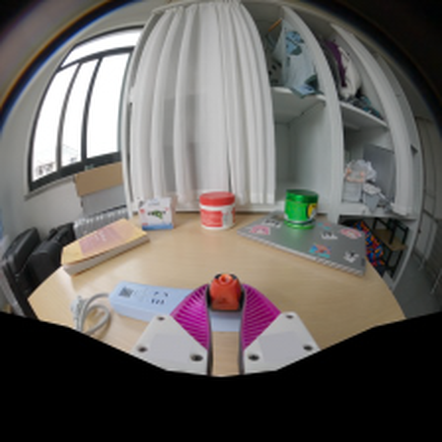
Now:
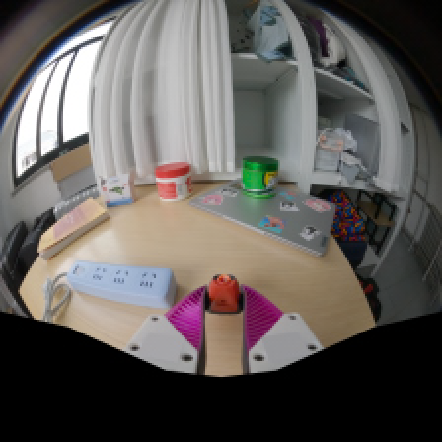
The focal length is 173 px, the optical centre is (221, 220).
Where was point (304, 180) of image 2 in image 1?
[333, 211]
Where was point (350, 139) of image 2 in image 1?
[370, 169]
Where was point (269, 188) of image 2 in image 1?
[310, 219]
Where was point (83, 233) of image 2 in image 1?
[119, 254]
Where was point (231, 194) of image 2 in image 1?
[276, 225]
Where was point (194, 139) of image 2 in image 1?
[238, 170]
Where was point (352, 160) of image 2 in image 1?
[372, 190]
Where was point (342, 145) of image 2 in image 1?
[364, 175]
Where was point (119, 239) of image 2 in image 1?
[166, 263]
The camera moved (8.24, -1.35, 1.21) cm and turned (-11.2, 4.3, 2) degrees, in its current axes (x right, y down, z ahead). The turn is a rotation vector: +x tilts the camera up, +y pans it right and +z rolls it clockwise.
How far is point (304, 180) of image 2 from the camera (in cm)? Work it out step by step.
In image 1: (333, 211)
Lens distortion: too large to triangulate
Depth by eye ≈ 53.2 cm
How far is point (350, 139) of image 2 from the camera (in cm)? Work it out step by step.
In image 1: (370, 169)
Lens distortion: too large to triangulate
Depth by eye ≈ 46.9 cm
